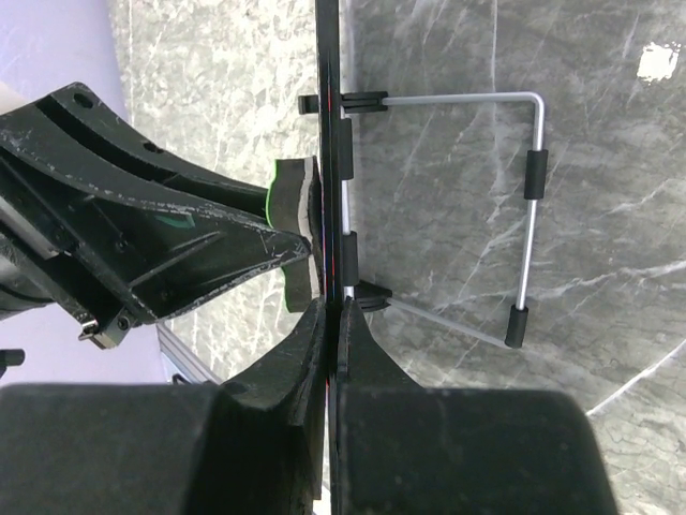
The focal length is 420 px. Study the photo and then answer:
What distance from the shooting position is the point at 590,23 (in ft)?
0.637

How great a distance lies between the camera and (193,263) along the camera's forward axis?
0.186m

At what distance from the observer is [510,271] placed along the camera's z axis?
0.259 meters

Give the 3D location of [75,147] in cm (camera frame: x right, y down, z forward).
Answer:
(-10.5, -4.1, 15.9)

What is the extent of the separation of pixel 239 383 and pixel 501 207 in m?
0.214

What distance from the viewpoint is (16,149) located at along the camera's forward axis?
14.6 centimetres

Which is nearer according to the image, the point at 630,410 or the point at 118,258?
the point at 118,258

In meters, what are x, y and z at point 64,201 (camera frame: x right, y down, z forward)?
(-0.113, -0.021, 0.164)

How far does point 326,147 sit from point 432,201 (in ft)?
0.603

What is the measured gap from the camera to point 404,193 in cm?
30.0

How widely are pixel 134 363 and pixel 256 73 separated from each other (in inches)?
26.32

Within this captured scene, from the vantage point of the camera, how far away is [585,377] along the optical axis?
244 millimetres

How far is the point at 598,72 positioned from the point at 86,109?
0.230 metres

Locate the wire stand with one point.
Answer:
[528, 193]

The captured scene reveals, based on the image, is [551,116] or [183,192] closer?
[183,192]

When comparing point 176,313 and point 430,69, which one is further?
point 430,69

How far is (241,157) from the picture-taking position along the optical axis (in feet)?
1.433

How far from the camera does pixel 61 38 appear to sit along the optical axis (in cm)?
56.9
